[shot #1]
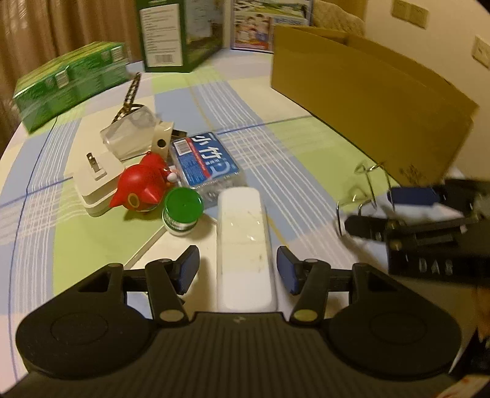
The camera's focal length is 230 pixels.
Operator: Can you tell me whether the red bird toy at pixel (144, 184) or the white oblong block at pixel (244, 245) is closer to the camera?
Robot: white oblong block
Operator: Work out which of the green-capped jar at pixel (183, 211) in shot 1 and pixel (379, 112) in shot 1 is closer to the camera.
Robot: green-capped jar at pixel (183, 211) in shot 1
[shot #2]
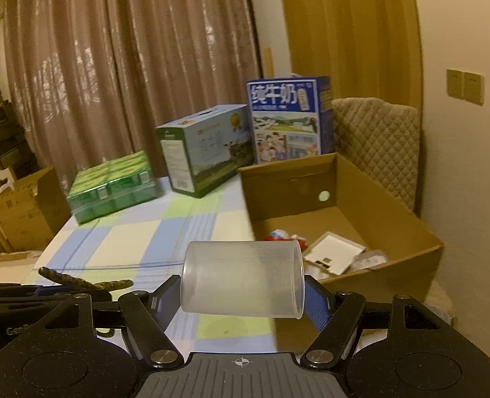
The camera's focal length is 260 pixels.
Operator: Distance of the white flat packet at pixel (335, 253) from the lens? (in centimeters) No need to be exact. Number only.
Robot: 45
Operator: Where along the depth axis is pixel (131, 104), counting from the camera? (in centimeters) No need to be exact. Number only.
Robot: 145
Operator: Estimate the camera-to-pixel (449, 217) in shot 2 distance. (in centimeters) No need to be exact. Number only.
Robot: 73
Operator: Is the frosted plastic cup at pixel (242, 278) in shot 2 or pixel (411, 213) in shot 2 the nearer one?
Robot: frosted plastic cup at pixel (242, 278) in shot 2
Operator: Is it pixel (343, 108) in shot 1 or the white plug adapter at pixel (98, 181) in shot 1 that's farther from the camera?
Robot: pixel (343, 108) in shot 1
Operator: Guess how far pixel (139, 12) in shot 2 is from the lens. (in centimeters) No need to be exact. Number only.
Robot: 125
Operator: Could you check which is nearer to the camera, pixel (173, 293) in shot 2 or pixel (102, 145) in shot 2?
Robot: pixel (173, 293) in shot 2
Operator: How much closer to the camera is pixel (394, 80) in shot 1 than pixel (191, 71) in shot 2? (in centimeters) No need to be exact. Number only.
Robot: 127
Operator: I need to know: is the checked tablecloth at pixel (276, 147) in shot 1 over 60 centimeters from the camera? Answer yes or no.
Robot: No
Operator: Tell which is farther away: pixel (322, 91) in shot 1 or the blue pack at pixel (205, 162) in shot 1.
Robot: pixel (322, 91) in shot 1
